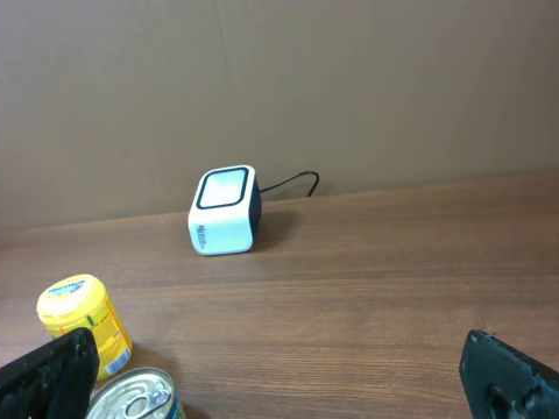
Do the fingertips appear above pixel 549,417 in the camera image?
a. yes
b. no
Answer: a
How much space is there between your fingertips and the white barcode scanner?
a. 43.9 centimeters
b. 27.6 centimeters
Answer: a
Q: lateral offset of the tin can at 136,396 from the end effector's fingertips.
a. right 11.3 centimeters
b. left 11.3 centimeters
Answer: b
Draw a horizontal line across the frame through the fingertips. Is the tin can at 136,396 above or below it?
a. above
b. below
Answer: b
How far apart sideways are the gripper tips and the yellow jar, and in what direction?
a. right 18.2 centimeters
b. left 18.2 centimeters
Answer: b
